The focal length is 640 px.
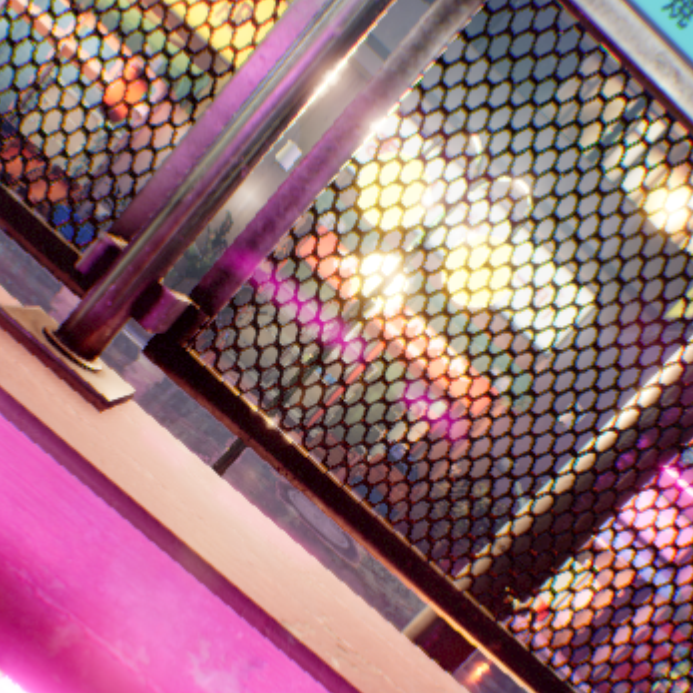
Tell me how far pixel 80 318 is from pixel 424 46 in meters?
0.88

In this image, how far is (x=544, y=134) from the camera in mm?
11724

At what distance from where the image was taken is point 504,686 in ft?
26.4

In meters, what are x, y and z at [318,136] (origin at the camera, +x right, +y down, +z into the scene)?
(-0.57, -3.54, 11.69)

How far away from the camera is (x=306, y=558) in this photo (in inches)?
52.5

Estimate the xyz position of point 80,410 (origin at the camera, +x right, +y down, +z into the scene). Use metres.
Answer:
(-0.46, 0.11, 1.05)

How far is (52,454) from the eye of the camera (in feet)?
2.87

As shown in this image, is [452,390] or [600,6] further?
[452,390]

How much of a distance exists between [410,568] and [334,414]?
13.5m

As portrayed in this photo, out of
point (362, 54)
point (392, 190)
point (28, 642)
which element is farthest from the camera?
point (362, 54)

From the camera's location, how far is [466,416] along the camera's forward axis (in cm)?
146

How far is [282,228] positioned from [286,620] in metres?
0.80

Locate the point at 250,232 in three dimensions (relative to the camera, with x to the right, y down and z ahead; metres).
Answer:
(-0.21, -0.23, 1.38)

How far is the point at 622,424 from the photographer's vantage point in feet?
6.70

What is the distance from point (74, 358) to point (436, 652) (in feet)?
4.83

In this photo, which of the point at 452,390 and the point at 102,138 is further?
the point at 102,138

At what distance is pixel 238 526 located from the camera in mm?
1167

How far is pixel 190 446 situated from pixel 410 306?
543 cm

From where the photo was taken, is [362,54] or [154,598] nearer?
[154,598]

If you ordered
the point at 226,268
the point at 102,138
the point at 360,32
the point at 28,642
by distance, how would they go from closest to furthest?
the point at 28,642
the point at 360,32
the point at 226,268
the point at 102,138

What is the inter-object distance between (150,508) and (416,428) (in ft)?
41.2

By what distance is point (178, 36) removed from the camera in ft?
38.4

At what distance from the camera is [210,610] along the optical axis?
0.89 m
